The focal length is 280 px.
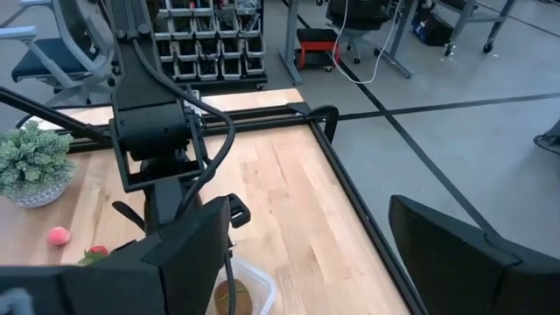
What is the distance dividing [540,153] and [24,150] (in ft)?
9.329

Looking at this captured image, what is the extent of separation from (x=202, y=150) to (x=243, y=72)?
85.40 inches

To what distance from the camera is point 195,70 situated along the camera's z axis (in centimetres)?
223.4

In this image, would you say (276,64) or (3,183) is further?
(276,64)

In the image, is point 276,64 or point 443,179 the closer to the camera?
point 443,179

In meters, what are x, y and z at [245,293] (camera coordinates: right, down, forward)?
(-0.051, 0.193, 0.406)

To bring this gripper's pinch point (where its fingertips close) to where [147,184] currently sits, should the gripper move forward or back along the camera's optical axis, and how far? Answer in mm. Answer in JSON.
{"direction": "forward", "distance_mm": 157}

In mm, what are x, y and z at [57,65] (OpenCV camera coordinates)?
(-1345, -563, 1689)

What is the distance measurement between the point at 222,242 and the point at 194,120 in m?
0.213

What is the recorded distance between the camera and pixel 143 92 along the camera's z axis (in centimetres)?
27.0

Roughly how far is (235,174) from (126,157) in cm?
36.8

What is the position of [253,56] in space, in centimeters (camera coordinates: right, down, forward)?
(-22.2, -82.0, 227.0)

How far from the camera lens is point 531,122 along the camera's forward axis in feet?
7.769

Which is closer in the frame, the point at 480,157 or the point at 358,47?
the point at 480,157

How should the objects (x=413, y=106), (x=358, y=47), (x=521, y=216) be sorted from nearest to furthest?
1. (x=521, y=216)
2. (x=413, y=106)
3. (x=358, y=47)

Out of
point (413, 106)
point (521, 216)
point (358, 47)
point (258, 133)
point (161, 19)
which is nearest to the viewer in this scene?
point (258, 133)

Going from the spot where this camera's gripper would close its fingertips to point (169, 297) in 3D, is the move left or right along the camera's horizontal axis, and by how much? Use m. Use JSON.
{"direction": "left", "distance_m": 0.035}

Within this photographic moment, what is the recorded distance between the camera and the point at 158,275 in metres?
0.058

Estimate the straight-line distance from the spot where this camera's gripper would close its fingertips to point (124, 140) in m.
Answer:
0.215

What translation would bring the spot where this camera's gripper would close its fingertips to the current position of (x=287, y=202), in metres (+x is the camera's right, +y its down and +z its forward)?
(0.003, 0.071, 0.475)

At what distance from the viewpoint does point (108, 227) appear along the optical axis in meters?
0.518

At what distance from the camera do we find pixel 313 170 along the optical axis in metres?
0.655

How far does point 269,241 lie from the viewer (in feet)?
1.704

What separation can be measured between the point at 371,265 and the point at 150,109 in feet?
1.415

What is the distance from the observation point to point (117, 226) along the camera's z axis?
1.713ft

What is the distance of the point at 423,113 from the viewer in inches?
94.28

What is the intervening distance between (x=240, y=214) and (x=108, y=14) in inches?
11.09
